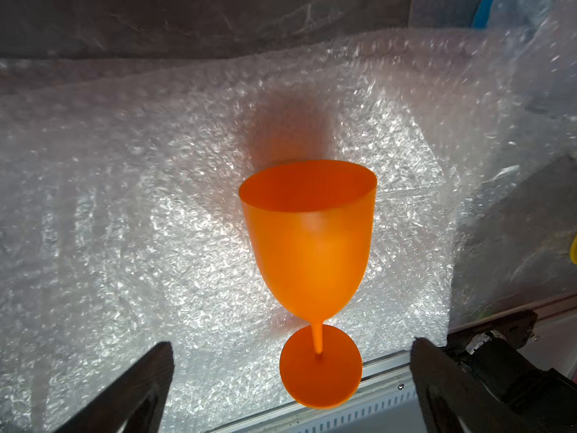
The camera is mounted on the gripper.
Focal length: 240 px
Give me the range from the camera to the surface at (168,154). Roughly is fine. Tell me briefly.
Roughly 17 centimetres.
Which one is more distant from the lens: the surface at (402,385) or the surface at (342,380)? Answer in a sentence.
The more distant is the surface at (402,385).
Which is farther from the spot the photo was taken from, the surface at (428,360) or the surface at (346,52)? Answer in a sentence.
The more distant is the surface at (346,52).
